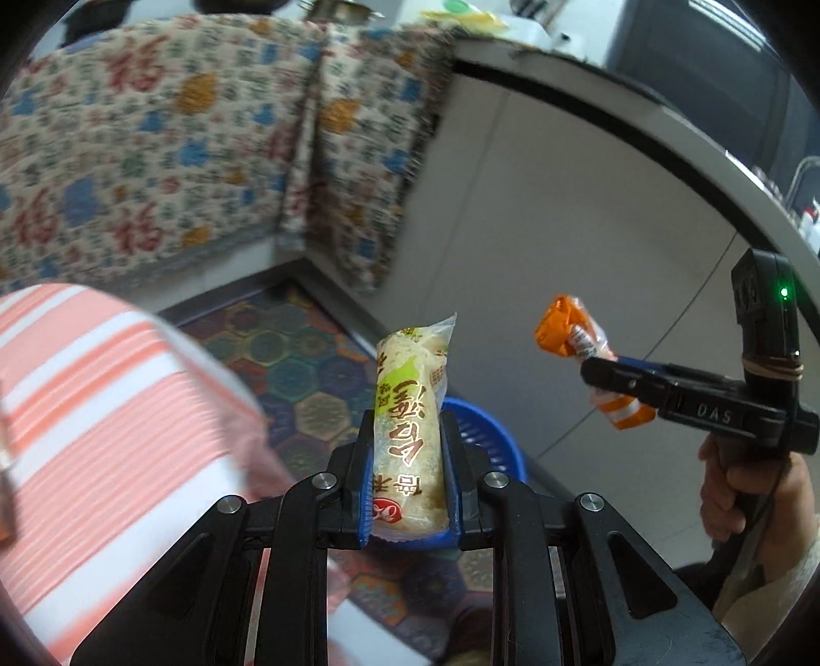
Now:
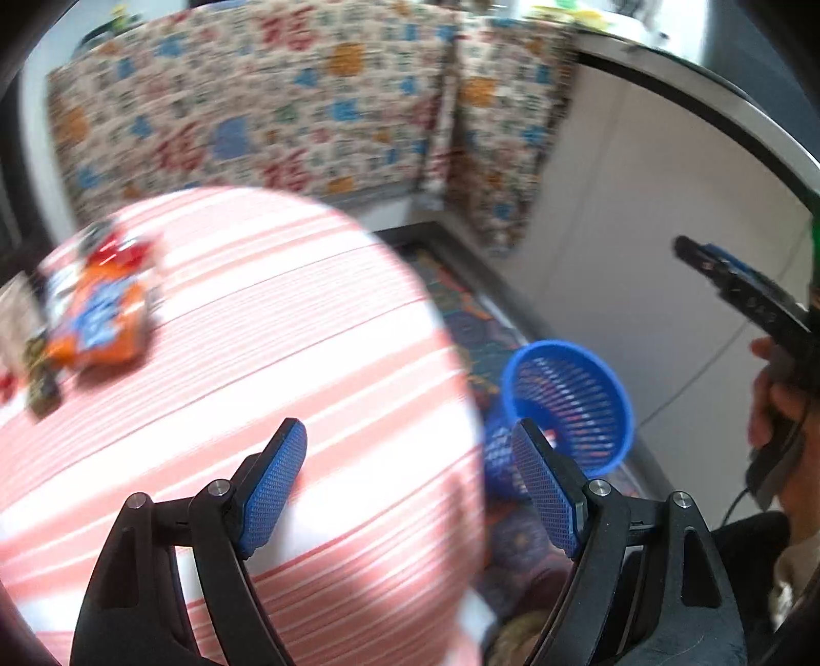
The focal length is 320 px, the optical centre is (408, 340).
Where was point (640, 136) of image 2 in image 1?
[521, 154]
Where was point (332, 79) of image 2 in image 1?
[181, 119]
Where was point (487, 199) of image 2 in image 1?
[349, 236]
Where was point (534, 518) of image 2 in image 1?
[442, 563]
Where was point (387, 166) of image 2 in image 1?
[244, 209]
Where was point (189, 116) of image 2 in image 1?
[40, 182]
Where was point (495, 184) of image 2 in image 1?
[356, 219]
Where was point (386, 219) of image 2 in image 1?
[250, 263]
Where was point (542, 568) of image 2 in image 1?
[464, 607]
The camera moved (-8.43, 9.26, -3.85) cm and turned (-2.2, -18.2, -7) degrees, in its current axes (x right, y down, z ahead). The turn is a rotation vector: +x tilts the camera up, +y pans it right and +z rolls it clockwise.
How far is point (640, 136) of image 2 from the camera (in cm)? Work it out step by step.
Match in image 1: (521, 154)
Lens distortion: too large to triangulate
Depth by eye ~ 40.3 cm
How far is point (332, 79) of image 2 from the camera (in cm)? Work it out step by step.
Match in image 1: (181, 119)
Lens distortion: too large to triangulate
Depth by eye ~ 54.3 cm
